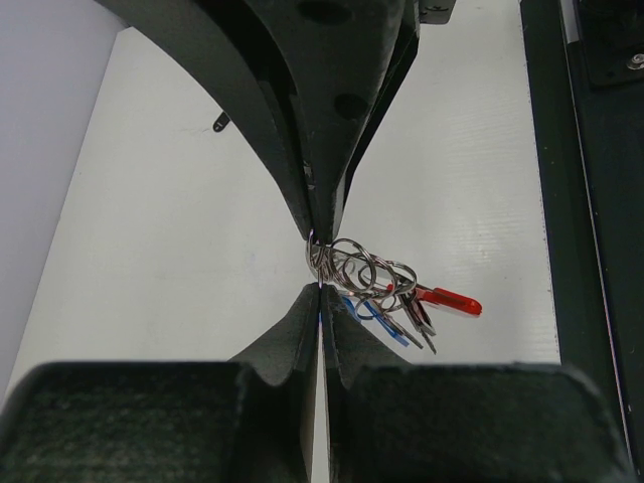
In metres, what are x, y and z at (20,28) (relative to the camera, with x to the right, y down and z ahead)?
(-0.476, -0.344, 0.615)

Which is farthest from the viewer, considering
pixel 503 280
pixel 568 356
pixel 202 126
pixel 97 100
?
pixel 97 100

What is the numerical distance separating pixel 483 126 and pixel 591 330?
8.30 inches

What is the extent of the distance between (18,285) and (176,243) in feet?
0.944

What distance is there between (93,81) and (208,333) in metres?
0.569

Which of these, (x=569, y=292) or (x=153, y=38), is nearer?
(x=153, y=38)

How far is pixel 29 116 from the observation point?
0.618m

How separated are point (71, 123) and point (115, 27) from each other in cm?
23.6

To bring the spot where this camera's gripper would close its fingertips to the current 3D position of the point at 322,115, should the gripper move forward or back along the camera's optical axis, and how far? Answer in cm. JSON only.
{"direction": "back", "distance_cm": 6.2}

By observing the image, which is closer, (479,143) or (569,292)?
(569,292)

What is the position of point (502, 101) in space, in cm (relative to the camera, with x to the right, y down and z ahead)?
(17.8, -14.6, 39.1)

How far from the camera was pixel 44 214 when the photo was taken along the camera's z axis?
630 mm

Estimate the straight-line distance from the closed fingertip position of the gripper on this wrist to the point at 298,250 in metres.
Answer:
0.285

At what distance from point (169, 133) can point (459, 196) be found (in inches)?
17.35

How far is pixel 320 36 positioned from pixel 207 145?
1.715 feet

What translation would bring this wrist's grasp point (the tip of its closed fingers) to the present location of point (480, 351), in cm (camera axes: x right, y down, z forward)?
(13.2, 7.0, 17.9)

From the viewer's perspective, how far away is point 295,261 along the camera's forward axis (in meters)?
0.431

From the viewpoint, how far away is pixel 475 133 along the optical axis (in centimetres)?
39.2

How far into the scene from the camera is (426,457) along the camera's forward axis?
30 mm

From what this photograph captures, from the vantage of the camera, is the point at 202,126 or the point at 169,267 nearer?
the point at 169,267

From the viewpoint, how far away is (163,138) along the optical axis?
1.956 feet

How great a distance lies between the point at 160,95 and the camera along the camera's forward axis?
637mm

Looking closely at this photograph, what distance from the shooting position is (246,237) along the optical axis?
469 millimetres

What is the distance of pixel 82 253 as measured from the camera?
59.2cm

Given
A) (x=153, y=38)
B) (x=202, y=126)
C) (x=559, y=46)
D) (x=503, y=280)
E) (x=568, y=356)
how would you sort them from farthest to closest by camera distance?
1. (x=202, y=126)
2. (x=559, y=46)
3. (x=503, y=280)
4. (x=568, y=356)
5. (x=153, y=38)

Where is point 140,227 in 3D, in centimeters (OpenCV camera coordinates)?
(-25.9, -2.8, 55.3)

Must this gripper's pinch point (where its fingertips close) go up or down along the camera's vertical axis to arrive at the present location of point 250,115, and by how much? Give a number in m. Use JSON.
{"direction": "up", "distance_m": 0.048}
